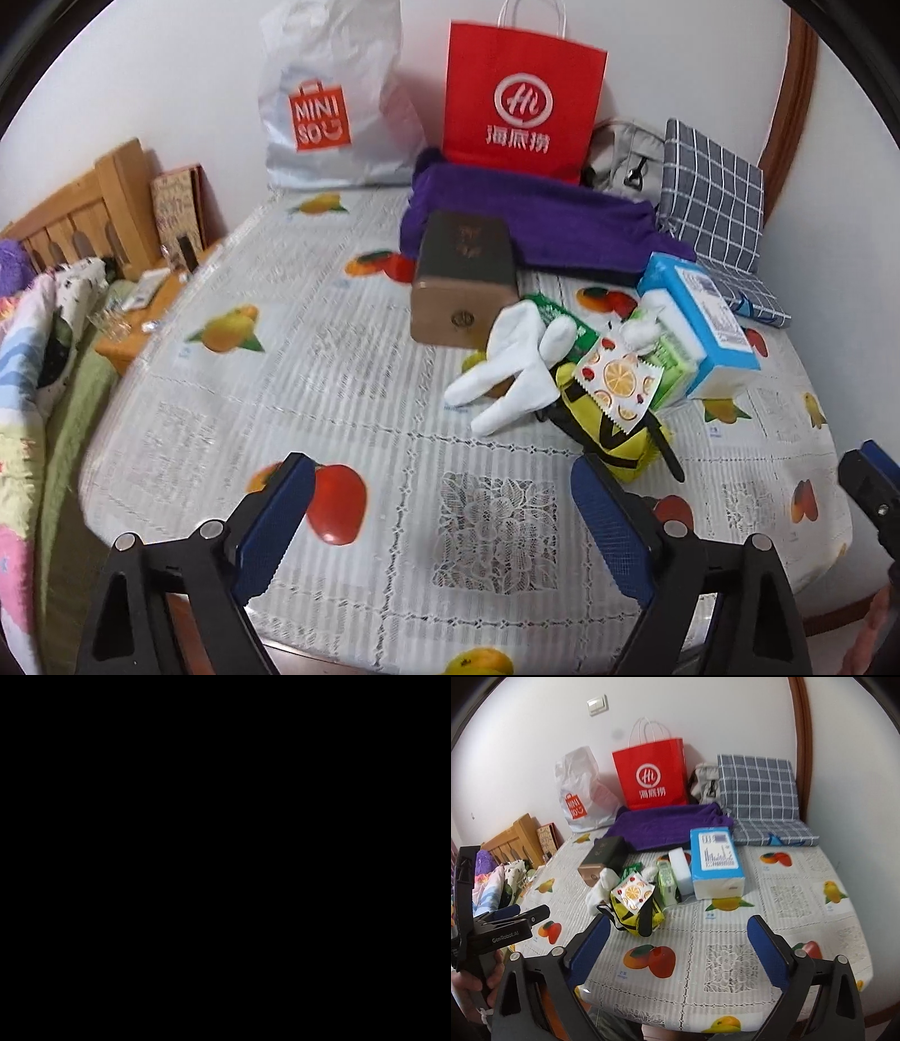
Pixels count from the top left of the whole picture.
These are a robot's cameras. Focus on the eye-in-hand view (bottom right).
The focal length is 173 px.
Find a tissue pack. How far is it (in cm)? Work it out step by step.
Location: (715, 861)
Edges: (690, 864), (739, 861)
Span in the image = √((739 − 690)² + (864 − 861)²) = 49 px
Actual span ≈ 8.7 cm
Distance = focal length × actual span ÷ span in the image = 173 × 8.7 ÷ 49 = 30.7 cm
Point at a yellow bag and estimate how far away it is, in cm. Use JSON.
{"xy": [633, 915], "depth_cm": 28.0}
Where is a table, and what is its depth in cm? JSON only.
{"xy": [801, 873], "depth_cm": 31.9}
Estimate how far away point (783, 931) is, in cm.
23.5
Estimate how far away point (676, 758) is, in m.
0.472
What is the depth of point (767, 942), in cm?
7.8
